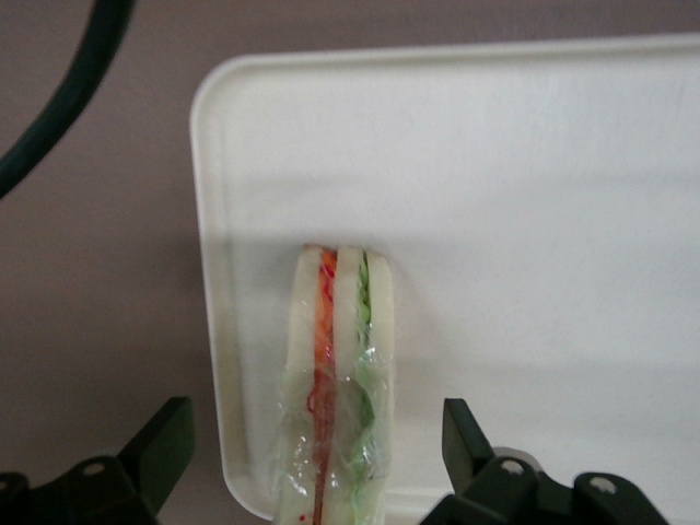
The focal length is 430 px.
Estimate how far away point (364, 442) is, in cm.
18.4
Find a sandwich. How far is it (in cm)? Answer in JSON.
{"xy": [339, 360], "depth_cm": 19.2}
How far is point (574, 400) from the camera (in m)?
0.231
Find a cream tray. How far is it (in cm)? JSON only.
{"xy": [526, 197], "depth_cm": 21.0}
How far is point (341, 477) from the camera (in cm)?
18.1
